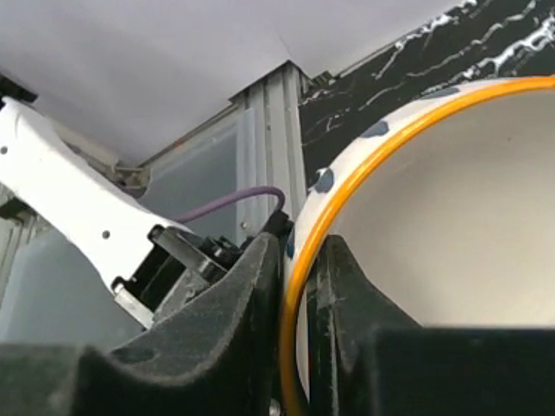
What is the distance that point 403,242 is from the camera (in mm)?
169

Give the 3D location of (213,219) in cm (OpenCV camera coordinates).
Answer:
(-7.0, 1.2, 66.2)

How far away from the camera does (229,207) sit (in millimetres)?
650

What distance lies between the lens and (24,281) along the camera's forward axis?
88.6 centimetres

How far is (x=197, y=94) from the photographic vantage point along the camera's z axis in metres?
0.737

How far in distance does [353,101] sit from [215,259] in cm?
26.1

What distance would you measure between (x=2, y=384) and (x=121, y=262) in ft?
1.351

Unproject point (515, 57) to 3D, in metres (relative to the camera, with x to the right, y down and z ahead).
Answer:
(0.208, -0.132, 0.488)

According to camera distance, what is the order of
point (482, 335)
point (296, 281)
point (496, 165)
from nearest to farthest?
point (482, 335), point (296, 281), point (496, 165)

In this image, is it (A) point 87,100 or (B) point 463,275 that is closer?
(B) point 463,275

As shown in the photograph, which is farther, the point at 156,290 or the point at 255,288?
the point at 156,290

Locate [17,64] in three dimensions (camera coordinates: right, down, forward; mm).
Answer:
(-304, -169, 703)

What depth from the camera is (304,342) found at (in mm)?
132

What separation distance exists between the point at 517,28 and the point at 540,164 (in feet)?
1.320

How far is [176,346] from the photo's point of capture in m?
0.077

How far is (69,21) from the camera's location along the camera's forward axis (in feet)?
2.145

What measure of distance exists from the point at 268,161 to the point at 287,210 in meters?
0.082

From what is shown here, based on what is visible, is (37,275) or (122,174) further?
(37,275)

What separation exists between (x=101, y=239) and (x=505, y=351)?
43.3cm

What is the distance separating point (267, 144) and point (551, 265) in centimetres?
51.0

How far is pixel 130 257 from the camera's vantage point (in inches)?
17.01

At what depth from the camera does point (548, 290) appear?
170mm

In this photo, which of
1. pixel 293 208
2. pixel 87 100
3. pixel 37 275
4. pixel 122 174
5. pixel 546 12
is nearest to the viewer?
pixel 546 12
